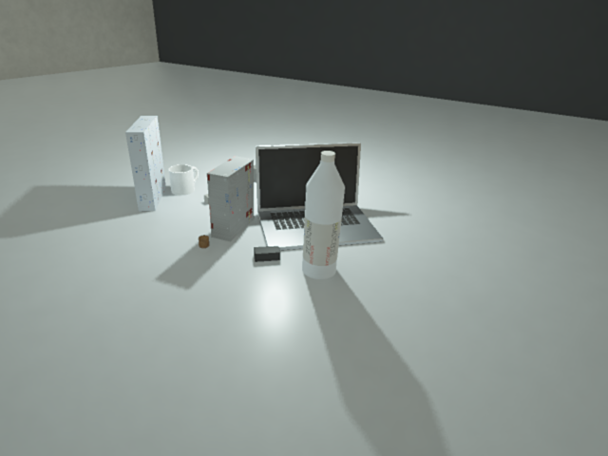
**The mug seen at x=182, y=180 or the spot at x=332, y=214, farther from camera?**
The mug seen at x=182, y=180 is more distant.

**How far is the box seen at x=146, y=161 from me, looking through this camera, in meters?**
Roughly 1.20 meters from the viewpoint.

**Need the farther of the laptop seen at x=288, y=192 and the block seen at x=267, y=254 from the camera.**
I'd go with the laptop.

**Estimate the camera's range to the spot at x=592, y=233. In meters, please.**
Its depth is about 1.29 meters.

